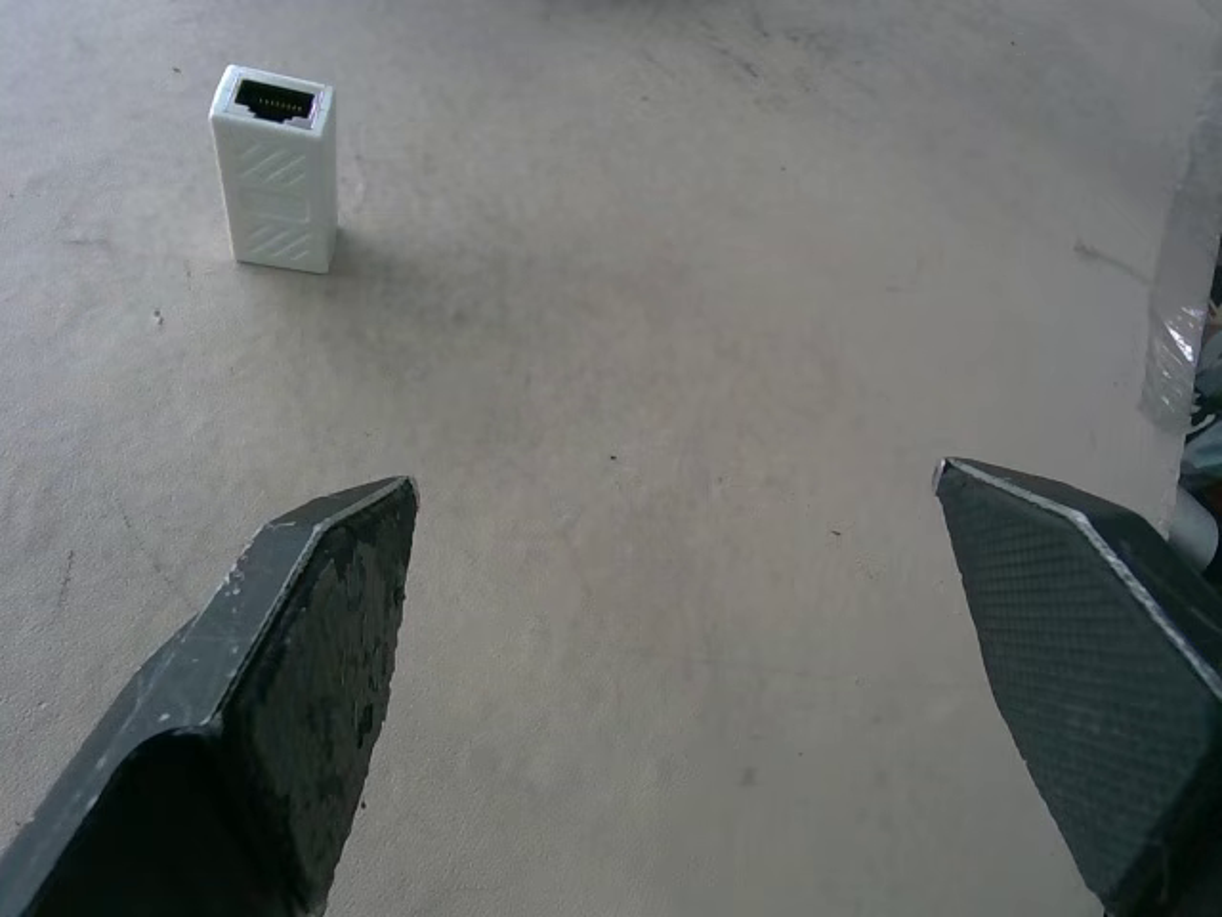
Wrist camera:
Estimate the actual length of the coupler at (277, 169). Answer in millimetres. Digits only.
40
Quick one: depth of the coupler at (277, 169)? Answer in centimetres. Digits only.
14.9
